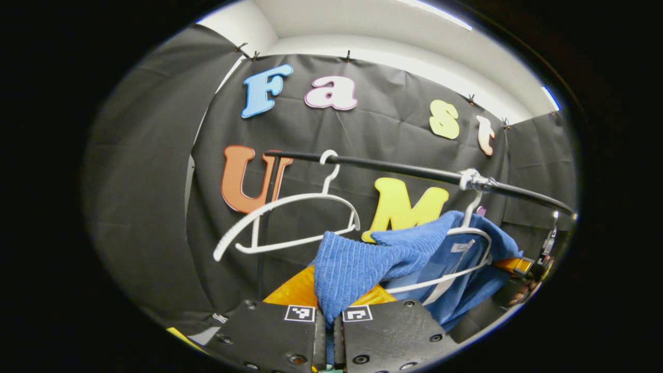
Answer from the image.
Where along the depth axis is the spot at pixel [360, 65], counting from the camera?
1. 162 millimetres
2. 84 millimetres
3. 601 millimetres
4. 312 millimetres
3
The blue ribbed garment seen at [362, 261] — depth?
1. 294 millimetres
2. 97 millimetres
3. 169 millimetres
2
What is the distance between the camera and the black rail seen at [393, 168]?
1. 366 millimetres
2. 222 millimetres
2
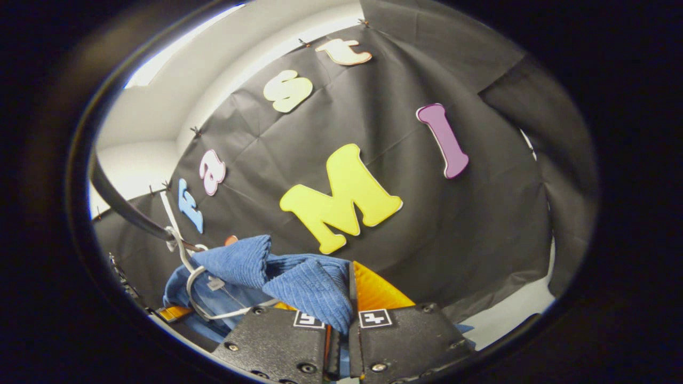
Where along the depth axis is the spot at pixel [220, 210], counting from the camera?
1. 645 millimetres
2. 1364 millimetres
3. 2885 millimetres
1
The blue garment seen at [309, 285] — depth?
1. 39 millimetres
2. 83 millimetres
3. 18 millimetres
4. 8 millimetres
2
What is the distance between the camera and the spot at pixel [213, 178]?
1. 183 millimetres
2. 99 millimetres
3. 340 millimetres
4. 629 millimetres
4
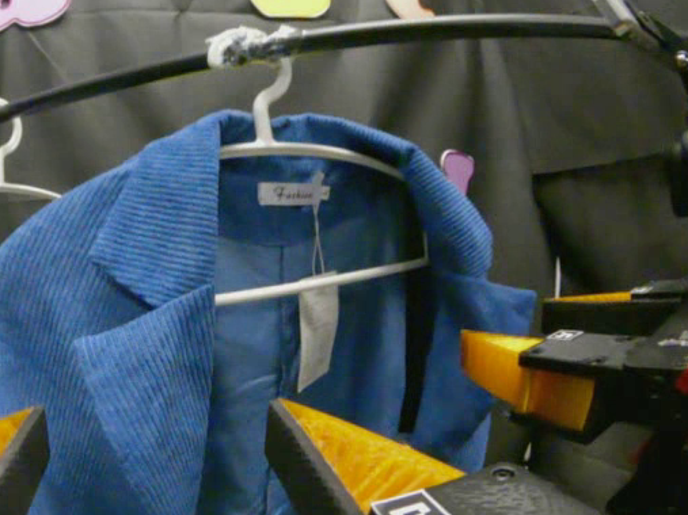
Where along the depth axis is the black rail seen at [445, 26], counting from the camera?
1. 119 millimetres
2. 34 millimetres
3. 64 millimetres
4. 222 millimetres
4
The spot at pixel [149, 10] — depth?
1. 123 millimetres
2. 576 millimetres
3. 1245 millimetres
4. 266 millimetres
2
What is the distance between the camera and the spot at pixel [462, 107]?
1. 815 millimetres
2. 1324 millimetres
3. 502 millimetres
4. 2149 millimetres
1
